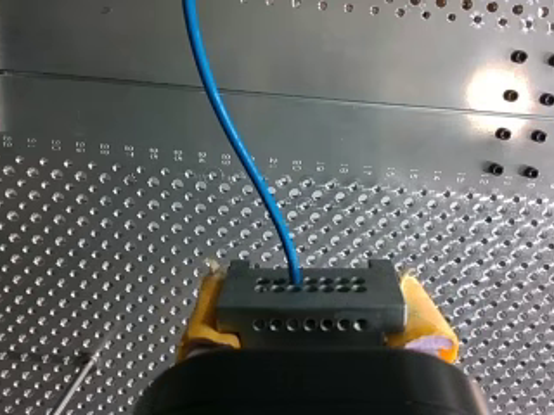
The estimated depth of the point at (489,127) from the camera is 16.7 inches.
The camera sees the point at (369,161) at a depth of 17.2 inches.
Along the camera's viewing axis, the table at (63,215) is 18.1 inches out.
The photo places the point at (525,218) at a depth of 17.5 inches.
